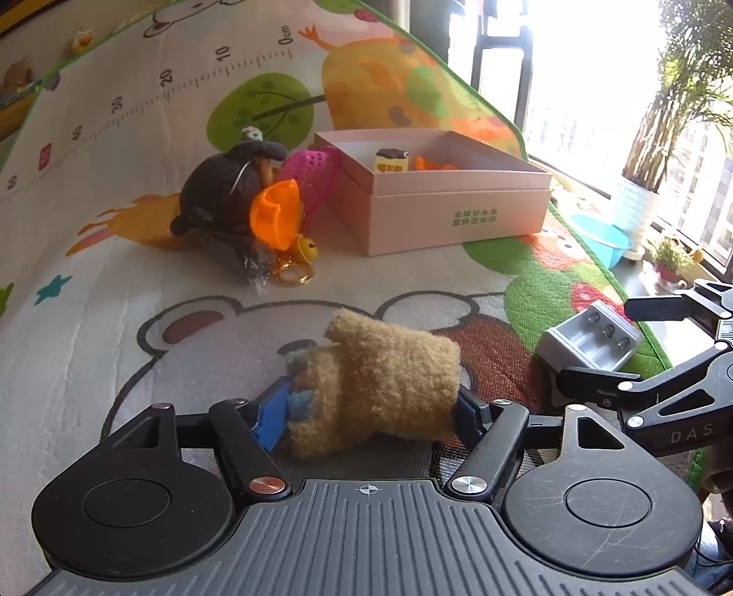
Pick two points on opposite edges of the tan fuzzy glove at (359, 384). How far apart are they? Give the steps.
Physical span ≈ 6.5 cm
Edges: (293, 383), (459, 386)
Span in pixels = √((459 − 293)² + (386 − 383)²) = 166 px
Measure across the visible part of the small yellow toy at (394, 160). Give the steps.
Physical span ≈ 4.0 cm
Edges: (374, 160), (408, 160)
Span in pixels = 408 − 374 = 34 px
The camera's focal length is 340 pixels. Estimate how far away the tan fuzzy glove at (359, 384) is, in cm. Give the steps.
Distance = focal length × physical span ÷ span in pixels = 340 × 6.5 ÷ 166 = 13.3 cm
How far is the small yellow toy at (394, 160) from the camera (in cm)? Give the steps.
Distance = focal length × physical span ÷ span in pixels = 340 × 4.0 ÷ 34 = 40.0 cm
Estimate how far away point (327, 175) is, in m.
0.283
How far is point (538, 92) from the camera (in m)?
2.122
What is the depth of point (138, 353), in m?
0.173
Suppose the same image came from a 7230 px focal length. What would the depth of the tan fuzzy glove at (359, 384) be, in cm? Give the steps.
Distance = focal length × physical span ÷ span in pixels = 7230 × 6.5 ÷ 166 = 283.1 cm
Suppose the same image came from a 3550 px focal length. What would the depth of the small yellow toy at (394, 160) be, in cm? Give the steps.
Distance = focal length × physical span ÷ span in pixels = 3550 × 4.0 ÷ 34 = 417.6 cm
